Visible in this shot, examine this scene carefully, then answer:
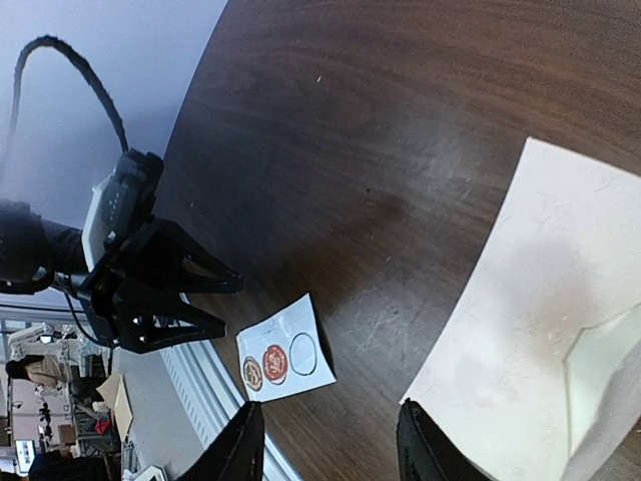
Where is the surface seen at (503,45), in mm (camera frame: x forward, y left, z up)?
(157, -103, 112)

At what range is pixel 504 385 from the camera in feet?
0.459

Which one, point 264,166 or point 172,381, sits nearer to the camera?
point 264,166

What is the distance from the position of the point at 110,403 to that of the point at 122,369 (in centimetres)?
16.6

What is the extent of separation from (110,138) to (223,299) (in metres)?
0.422

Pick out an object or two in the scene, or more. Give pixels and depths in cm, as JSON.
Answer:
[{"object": "envelope", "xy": [541, 321], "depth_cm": 13.3}]

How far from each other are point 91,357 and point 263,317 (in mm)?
1239

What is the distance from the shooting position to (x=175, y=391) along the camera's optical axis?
406 millimetres

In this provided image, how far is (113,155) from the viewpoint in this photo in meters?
0.539

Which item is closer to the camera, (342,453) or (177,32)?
(342,453)

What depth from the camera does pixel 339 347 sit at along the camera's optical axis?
22.0 cm

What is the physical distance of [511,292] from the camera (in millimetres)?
146

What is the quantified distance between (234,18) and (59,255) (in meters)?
0.420

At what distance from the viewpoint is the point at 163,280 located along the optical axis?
0.259m

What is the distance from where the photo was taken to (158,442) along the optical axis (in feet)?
1.519

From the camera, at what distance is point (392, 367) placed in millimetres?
189

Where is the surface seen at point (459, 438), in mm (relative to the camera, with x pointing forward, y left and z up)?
(151, -72, -107)

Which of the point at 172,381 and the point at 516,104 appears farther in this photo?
the point at 172,381
